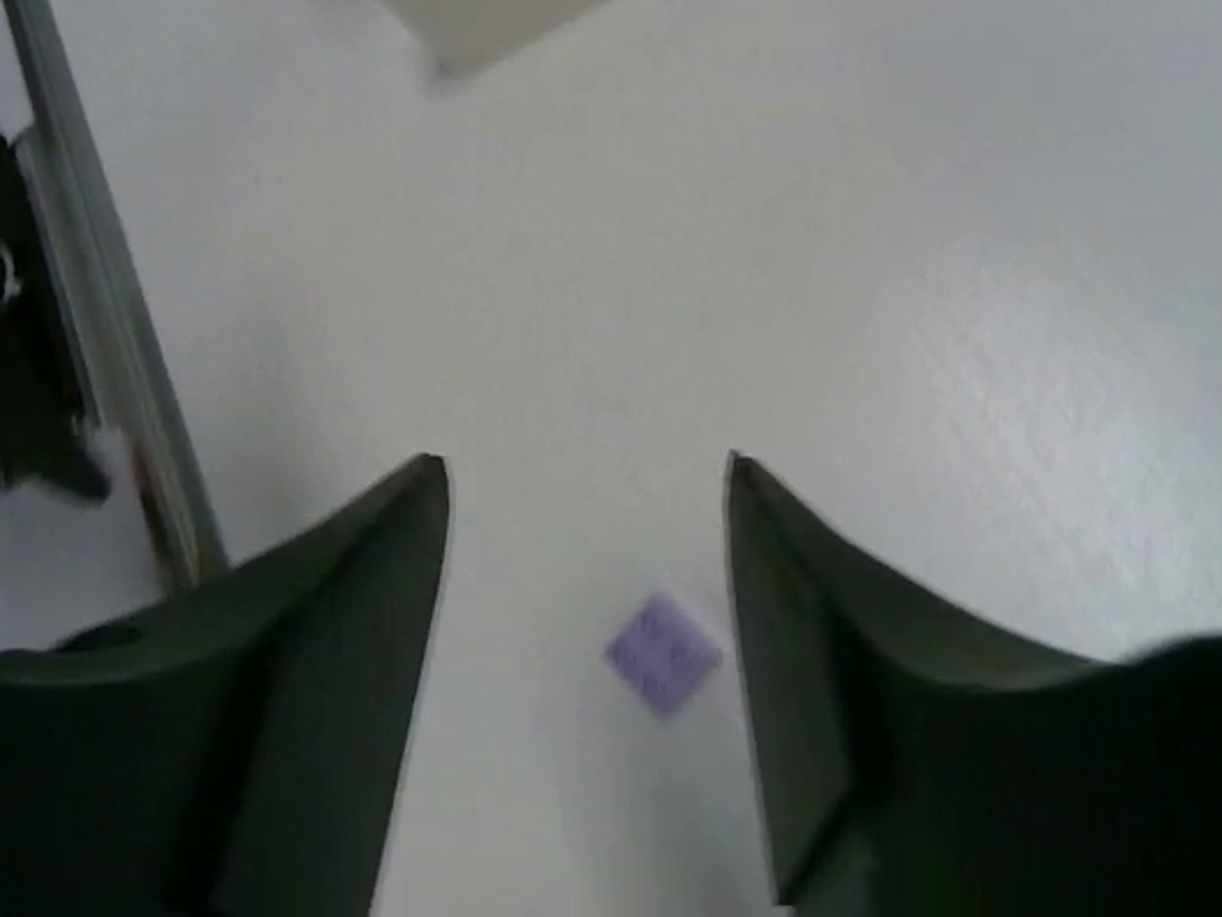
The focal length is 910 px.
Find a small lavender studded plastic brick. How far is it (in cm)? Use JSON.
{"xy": [663, 656], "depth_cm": 34.2}
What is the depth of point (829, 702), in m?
0.07
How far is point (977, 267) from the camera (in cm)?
35.2
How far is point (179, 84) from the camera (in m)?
0.55
